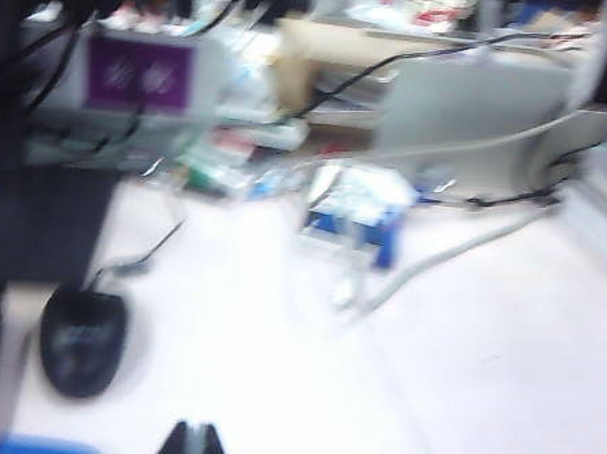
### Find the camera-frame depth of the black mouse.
41.7 centimetres.

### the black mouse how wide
5.6 centimetres.

